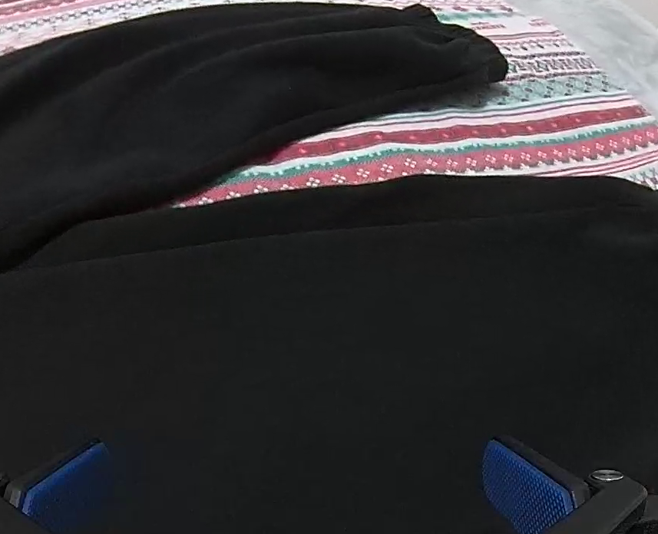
How far off is point (x=13, y=309) from whoever took this picture?
(1) 0.430 metres
(2) 0.209 metres
(3) 0.101 metres
(4) 0.049 metres
=> 2
Is point (x=176, y=515) farther from the camera than point (x=86, y=131), or is it the other way around?
(1) point (x=86, y=131)
(2) point (x=176, y=515)
=> 1
Find how much deeper point (x=565, y=117) is than point (x=44, y=267) in this image.
(1) 0.147 metres
(2) 0.069 metres
=> 1
What's the camera's distance to point (x=352, y=395)?
(1) 0.209 metres
(2) 0.126 metres
(3) 0.346 metres
=> 1
From this vantage point, how far off is point (x=130, y=400)?
(1) 0.407 metres
(2) 0.196 metres
(3) 0.588 metres
(4) 0.282 metres
=> 2
What's the length of the vector from point (x=130, y=400) to point (x=352, y=395)?
(1) 0.150 metres
(2) 0.276 metres
(3) 0.082 metres
(4) 0.044 metres
=> 3
